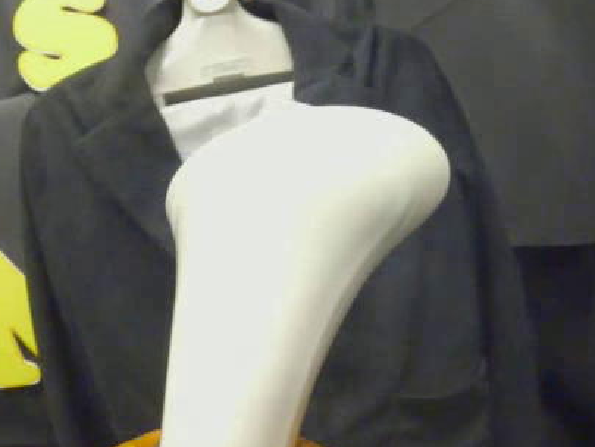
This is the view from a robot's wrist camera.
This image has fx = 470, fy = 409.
the point at column 276, row 421 camera range: 11 cm
camera range to the point at column 93, row 327: 37 cm
the point at column 578, row 124 observed depth: 45 cm
the point at column 510, row 88 camera range: 52 cm
